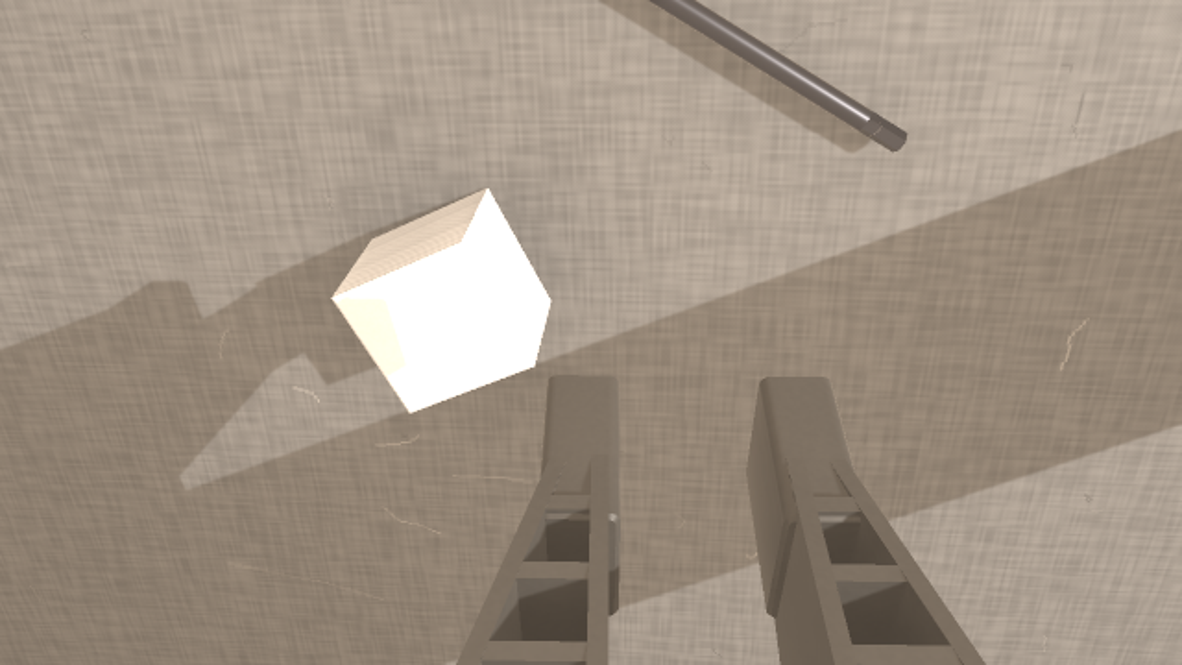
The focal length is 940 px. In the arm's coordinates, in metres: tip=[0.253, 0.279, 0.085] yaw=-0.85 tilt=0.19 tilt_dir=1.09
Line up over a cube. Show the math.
Cube: at (446, 302)
Going straight down, the gripper lands at: (684, 141)
Error right in the image ≈ -0.051 m
Error up in the image ≈ -0.026 m
Image right, in the arm's axes = (cos(yaw), sin(yaw)) = (cos(-0.85), sin(-0.85)) = (0.660, -0.751)
Image up, in the arm's axes = (-sin(yaw), cos(yaw)) = (0.751, 0.660)
Move = error right × image right + error up × image up = -0.051 × (0.660, -0.751) + (-0.026) × (0.751, 0.660) = (-0.053, 0.021) m
New position = tip + move = (0.253, 0.279) + (-0.053, 0.021) = (0.200, 0.300) m
Length of the move = √((-0.053)² + 0.021²) = 0.057 m
Lined up already (within 0.02 m)? 0.057 ≥ 0.02, so no
